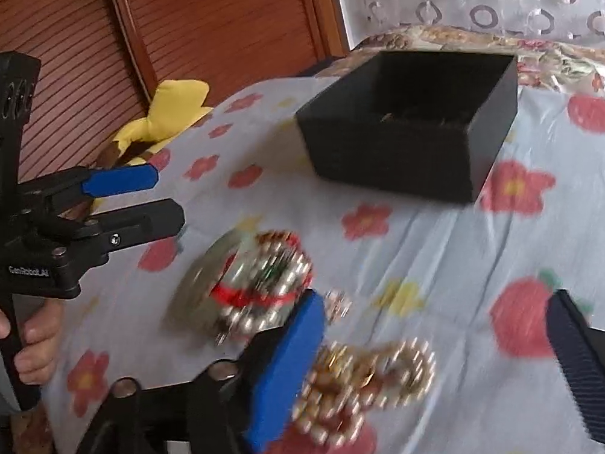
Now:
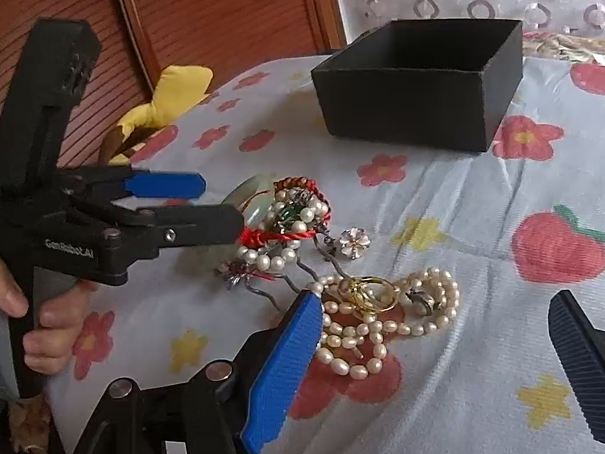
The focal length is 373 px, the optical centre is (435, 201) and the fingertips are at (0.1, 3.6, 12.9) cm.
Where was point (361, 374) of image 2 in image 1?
[339, 440]
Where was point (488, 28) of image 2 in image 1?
[481, 62]
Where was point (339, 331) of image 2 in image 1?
[318, 400]
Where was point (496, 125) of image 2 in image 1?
[485, 173]
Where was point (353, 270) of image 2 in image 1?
[333, 334]
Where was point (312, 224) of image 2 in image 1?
[293, 287]
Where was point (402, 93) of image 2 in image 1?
[385, 145]
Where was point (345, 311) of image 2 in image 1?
[324, 381]
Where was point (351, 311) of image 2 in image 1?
[330, 380]
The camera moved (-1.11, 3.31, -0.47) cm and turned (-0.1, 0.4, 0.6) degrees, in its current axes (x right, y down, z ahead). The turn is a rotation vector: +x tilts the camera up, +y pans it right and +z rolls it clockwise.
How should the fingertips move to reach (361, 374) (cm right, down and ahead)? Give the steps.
Match in image 1: (339, 440)
Lens distortion: too large to triangulate
Depth ≈ 13.4 cm
Right of the camera ≈ -2.9 cm
Down from the camera ≈ 6.8 cm
Offset = (right, down, depth) - fingertips = (-2.9, 6.8, 13.4) - (0.1, 3.6, 12.9) = (-3.0, 3.2, 0.5) cm
Is that point where the fingertips would close? no
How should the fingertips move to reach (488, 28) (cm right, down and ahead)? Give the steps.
Match in image 1: (481, 62)
Lens distortion: too large to triangulate
Depth ≈ 29.3 cm
Right of the camera ≈ 4.6 cm
Down from the camera ≈ -14.9 cm
Offset = (right, down, depth) - fingertips = (4.6, -14.9, 29.3) - (0.1, 3.6, 12.9) = (4.5, -18.5, 16.4) cm
Is that point where the fingertips would close? no
